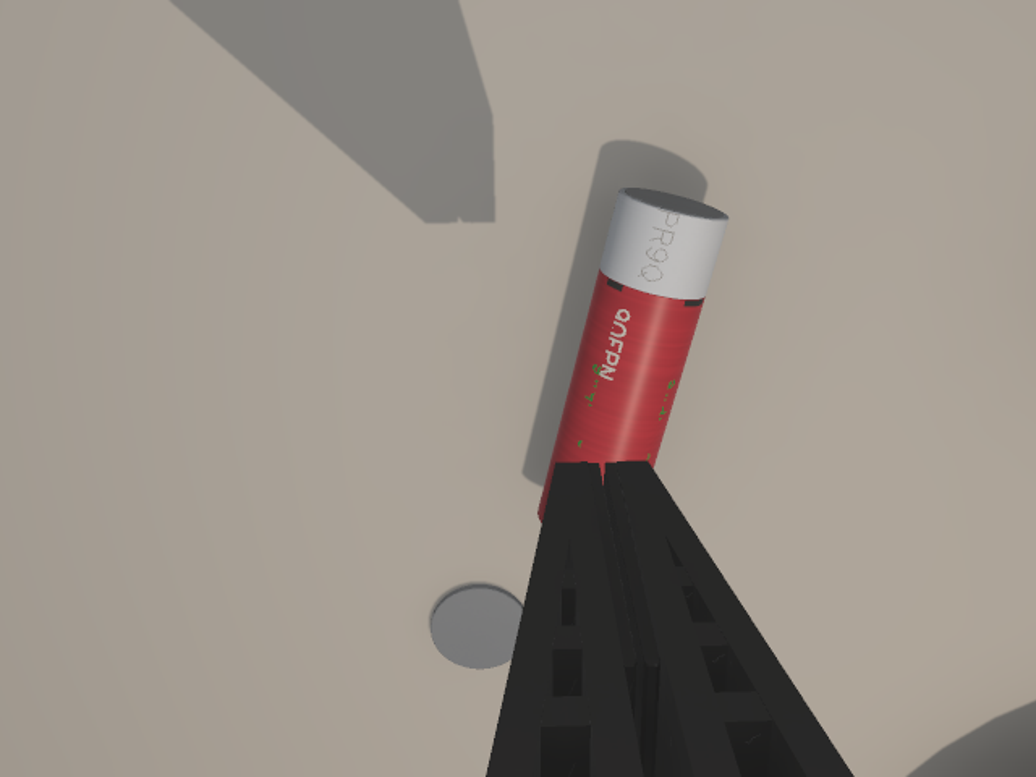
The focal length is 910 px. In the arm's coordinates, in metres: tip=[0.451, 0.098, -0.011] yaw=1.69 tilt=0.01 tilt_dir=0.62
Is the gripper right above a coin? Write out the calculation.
Coin: at (476, 625)
Spot straight below the gripper: (567, 335)
Offset right in the image ≈ -0.021 m
Offset up in the image ≈ -0.071 m
Image right, in the arm's axes = (cos(yaw), sin(yaw)) = (cos(1.69), sin(1.69)) = (-0.119, 0.993)
Image up, in the arm's axes = (-sin(yaw), cos(yaw)) = (-0.993, -0.119)
Move = offset right · image right + offset up · image up = -0.021 · (-0.119, 0.993) + (-0.071) · (-0.993, -0.119) = (0.073, -0.012) m
New position = tip + move = (0.451, 0.098) + (0.073, -0.012) = (0.524, 0.086) m
Length of the move = √(0.073² + (-0.012)²) = 0.074 m
Lined up (within 0.02 m)? 0.074 ≥ 0.02, so no
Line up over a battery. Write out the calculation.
Battery: at (638, 329)
Spot straight below the gripper: (567, 335)
Offset right in the image ≈ 0.012 m
Offset up in the image ≈ 0.008 m
Image right, in the arm's axes = (cos(yaw), sin(yaw)) = (cos(1.69), sin(1.69)) = (-0.119, 0.993)
Image up, in the arm's axes = (-sin(yaw), cos(yaw)) = (-0.993, -0.119)
Move = offset right · image right + offset up · image up = 0.012 · (-0.119, 0.993) + 0.008 · (-0.993, -0.119) = (-0.009, 0.011) m
New position = tip + move = (0.451, 0.098) + (-0.009, 0.011) = (0.442, 0.109) m
Length of the move = √((-0.009)² + 0.011²) = 0.014 m
Lined up before the move (within 0.02 m)? 0.014 < 0.02, so yes
